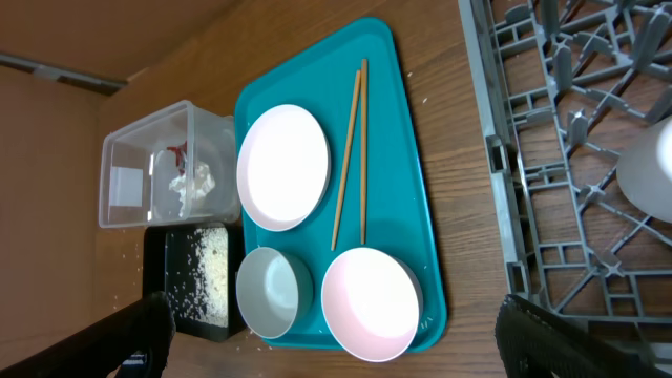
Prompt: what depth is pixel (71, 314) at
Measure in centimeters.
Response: about 89.0 centimeters

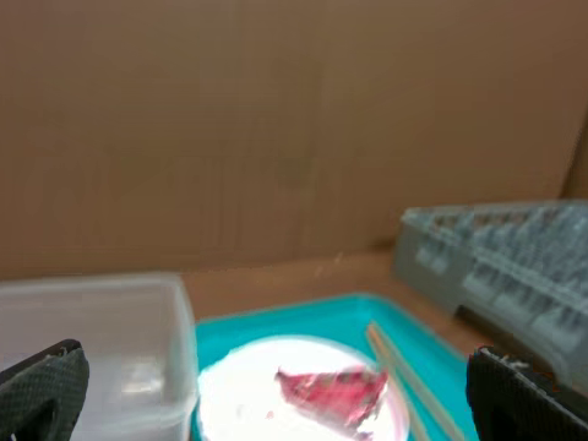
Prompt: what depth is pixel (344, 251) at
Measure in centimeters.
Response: about 75.4 centimeters

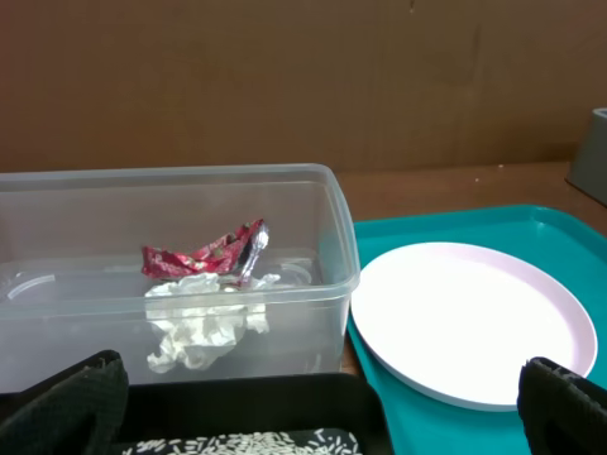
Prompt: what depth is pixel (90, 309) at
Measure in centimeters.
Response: about 21.9 centimeters

